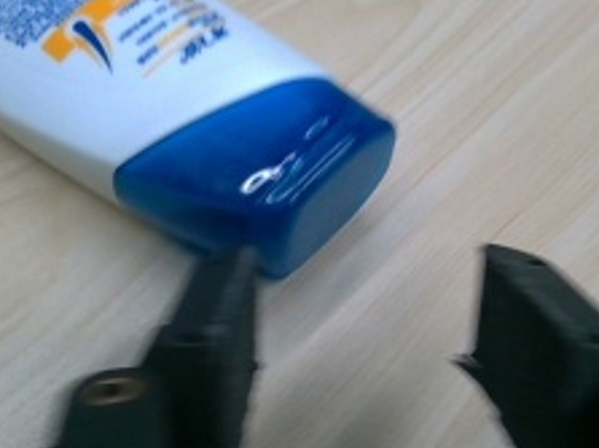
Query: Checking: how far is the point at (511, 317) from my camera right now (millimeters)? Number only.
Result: 82
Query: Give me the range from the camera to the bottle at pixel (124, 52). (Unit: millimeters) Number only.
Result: 130
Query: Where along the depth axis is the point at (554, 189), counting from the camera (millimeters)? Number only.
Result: 162
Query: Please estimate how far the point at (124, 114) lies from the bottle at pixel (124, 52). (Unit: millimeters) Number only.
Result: 15
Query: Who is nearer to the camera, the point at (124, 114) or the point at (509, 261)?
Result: point at (509, 261)
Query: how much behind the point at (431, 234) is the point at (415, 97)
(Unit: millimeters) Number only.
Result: 27
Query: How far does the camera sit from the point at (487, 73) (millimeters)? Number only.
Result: 185
